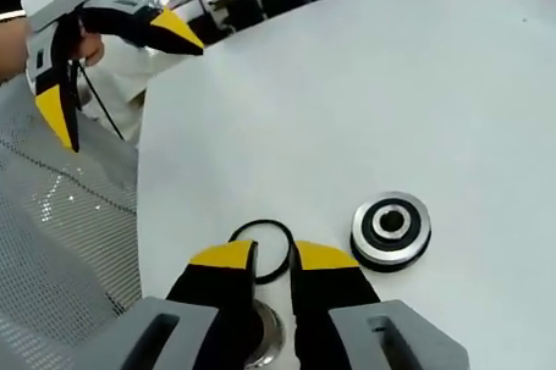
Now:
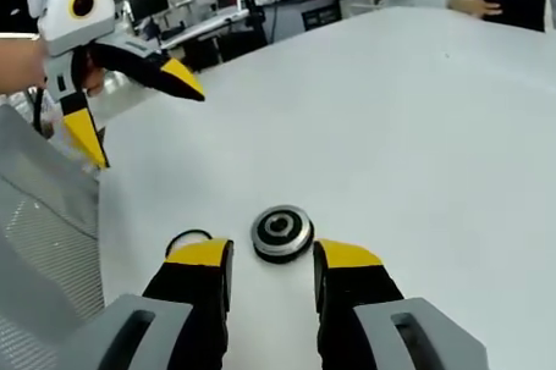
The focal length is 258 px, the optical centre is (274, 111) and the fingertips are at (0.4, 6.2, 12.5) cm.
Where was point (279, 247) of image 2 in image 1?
[391, 251]
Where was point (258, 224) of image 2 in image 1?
[359, 217]
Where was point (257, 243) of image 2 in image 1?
[360, 244]
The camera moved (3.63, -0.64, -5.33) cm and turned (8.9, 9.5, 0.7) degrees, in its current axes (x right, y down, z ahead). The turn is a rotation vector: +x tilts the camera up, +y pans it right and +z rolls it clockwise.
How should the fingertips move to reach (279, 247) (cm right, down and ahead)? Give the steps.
In image 1: (391, 251)
Lens distortion: too large to triangulate
Depth by eye: about 14.9 cm
Right of the camera: about 0.3 cm
Down from the camera: about 8.7 cm
Offset = (right, down, depth) - fingertips = (0.3, 8.7, 14.9) - (0.4, 6.2, 12.5) = (-0.1, 2.5, 2.4) cm
Between the fingers? no
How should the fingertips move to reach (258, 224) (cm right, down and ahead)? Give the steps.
In image 1: (359, 217)
Lens distortion: too large to triangulate
Depth by eye: about 16.9 cm
Right of the camera: about -1.1 cm
Down from the camera: about 7.9 cm
Offset = (right, down, depth) - fingertips = (-1.1, 7.9, 16.9) - (0.4, 6.2, 12.5) = (-1.5, 1.7, 4.4) cm
Between the fingers? no
